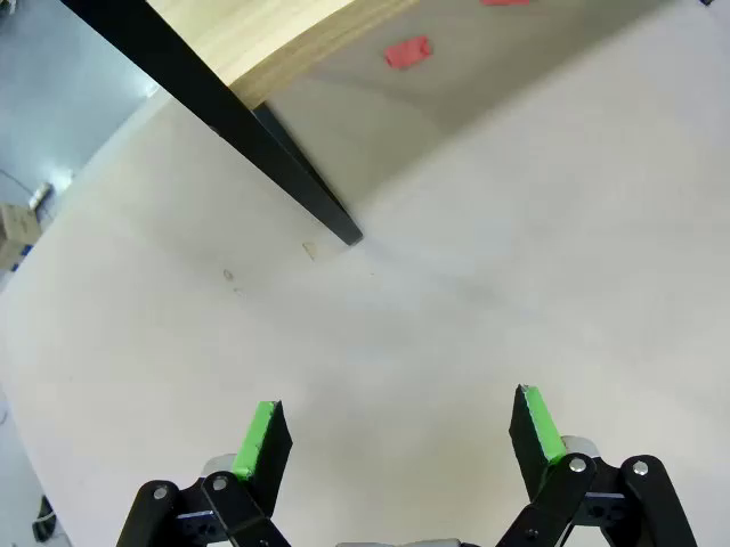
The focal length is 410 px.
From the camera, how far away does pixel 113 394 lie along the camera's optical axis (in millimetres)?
273

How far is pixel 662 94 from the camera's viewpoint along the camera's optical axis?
0.756 ft

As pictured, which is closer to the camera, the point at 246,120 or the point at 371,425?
the point at 246,120

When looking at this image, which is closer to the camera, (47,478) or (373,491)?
(373,491)

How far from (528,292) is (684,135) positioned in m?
0.18

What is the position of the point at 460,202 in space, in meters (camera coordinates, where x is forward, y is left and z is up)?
(0.248, -0.054, 0.057)

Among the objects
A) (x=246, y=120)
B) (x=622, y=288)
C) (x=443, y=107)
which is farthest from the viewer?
(x=443, y=107)

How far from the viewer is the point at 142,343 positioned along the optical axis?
273 millimetres

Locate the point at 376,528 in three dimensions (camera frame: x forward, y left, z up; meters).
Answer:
(0.233, -0.002, -0.149)

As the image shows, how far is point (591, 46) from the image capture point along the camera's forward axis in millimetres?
245

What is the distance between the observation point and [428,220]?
0.820 ft

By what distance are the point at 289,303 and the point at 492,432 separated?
149 millimetres

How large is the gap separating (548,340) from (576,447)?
143 millimetres

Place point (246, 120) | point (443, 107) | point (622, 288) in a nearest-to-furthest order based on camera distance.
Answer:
point (246, 120)
point (622, 288)
point (443, 107)

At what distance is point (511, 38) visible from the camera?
0.840ft

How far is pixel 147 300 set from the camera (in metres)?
0.28

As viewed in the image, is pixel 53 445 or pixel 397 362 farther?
pixel 53 445

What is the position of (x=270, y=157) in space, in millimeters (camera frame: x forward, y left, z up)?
(136, 36, 48)

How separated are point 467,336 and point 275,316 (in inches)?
4.75

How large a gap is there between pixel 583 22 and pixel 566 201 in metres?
0.17

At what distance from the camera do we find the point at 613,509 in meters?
0.08

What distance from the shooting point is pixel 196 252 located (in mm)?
274

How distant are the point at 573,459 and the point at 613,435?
167mm
